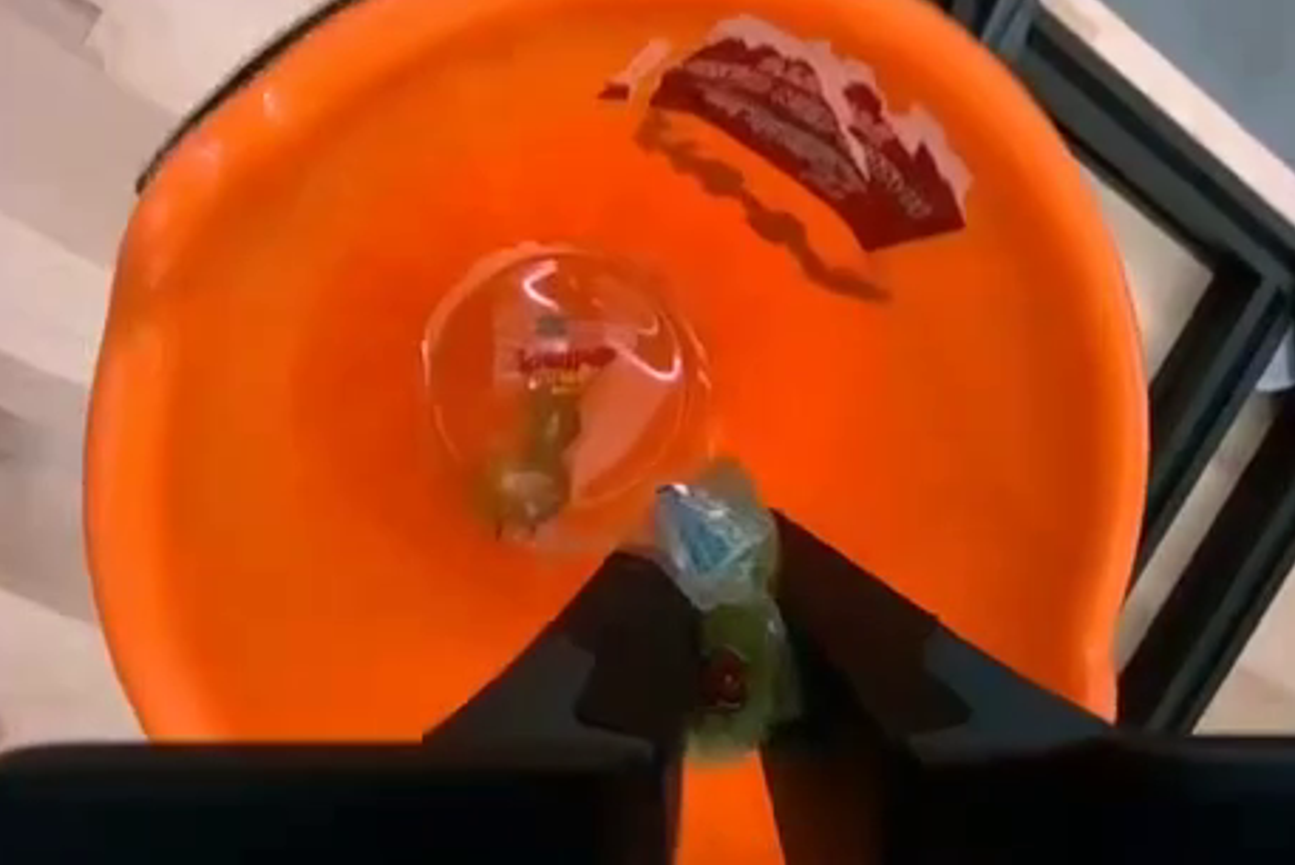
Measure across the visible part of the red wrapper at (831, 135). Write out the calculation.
Physical span ≈ 5.8 cm
Endpoints: (696, 48), (965, 221)
Apparent span = √((965 - 696)² + (221 - 48)²) = 320 px
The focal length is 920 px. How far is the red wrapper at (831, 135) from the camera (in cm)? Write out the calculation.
Depth = focal length × physical span / apparent span = 920 × 5.8 / 320 = 16.7 cm
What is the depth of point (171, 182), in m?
0.112
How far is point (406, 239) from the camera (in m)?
0.204
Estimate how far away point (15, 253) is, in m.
0.233
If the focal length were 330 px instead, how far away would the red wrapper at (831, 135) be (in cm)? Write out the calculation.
Depth = focal length × physical span / apparent span = 330 × 5.8 / 320 = 6.0 cm
